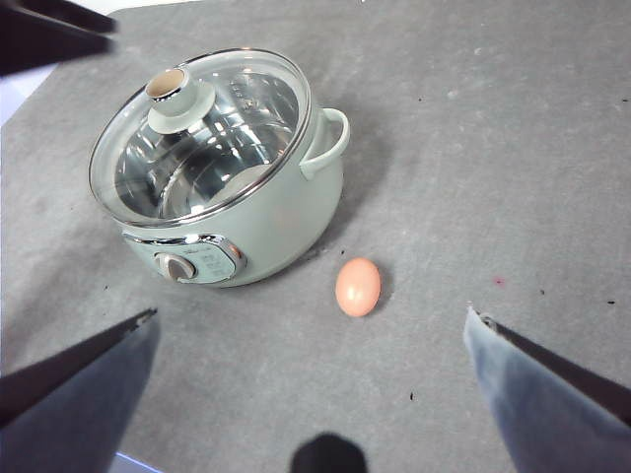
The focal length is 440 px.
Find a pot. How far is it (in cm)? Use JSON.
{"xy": [215, 168], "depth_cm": 54.2}
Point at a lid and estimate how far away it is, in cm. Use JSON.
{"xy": [213, 125], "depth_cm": 51.0}
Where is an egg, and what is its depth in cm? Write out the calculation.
Position in the image: (358, 286)
Opposite edges: (350, 315), (365, 258)
Size in the image = √((365 - 350)² + (315 - 258)²) = 59 px
Actual size ≈ 5.6 cm
Depth = focal length × actual size / size in the image = 440 × 5.6 / 59 = 41.8 cm
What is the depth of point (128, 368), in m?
0.106
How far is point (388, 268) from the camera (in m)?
0.453
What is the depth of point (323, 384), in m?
0.407
